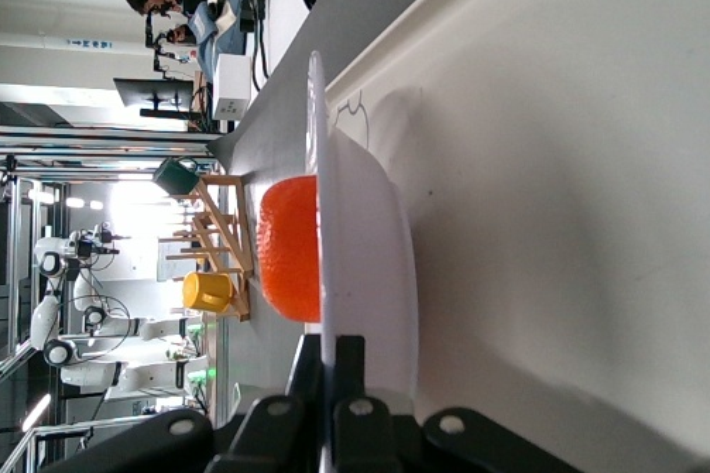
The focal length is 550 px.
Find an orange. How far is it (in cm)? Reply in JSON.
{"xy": [285, 235], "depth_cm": 21.9}
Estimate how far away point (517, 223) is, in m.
0.177
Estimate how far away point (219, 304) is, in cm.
96.9
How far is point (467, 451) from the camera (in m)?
0.102
